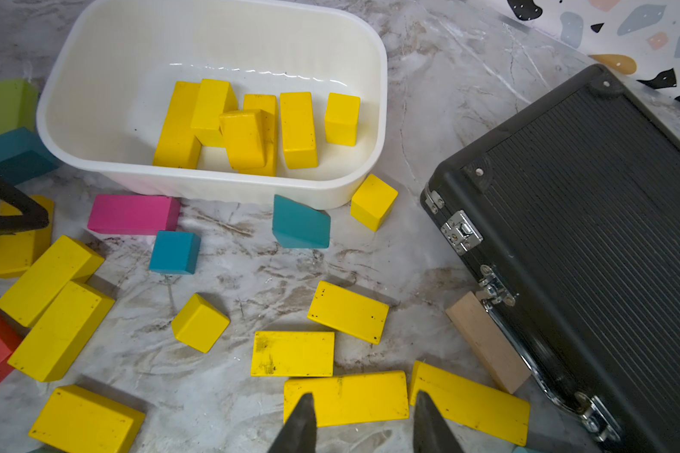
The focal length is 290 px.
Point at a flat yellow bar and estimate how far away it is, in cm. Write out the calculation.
Location: (347, 396)
Endpoints: (283, 404), (407, 395)
Apparent span = sqrt((407 - 283)**2 + (404 - 395)**2) = 124 px
True span ~ 9.0 cm
Depth = focal length * true span / apparent span = 290 * 9.0 / 124 = 21.0 cm
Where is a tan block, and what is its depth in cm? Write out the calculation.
Location: (486, 340)
Endpoints: (475, 354), (502, 334)
Apparent span = sqrt((502 - 475)**2 + (354 - 334)**2) = 34 px
True span ~ 2.7 cm
Depth = focal length * true span / apparent span = 290 * 2.7 / 34 = 23.0 cm
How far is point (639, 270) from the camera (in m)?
0.210
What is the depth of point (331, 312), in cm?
22.9
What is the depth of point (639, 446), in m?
0.186
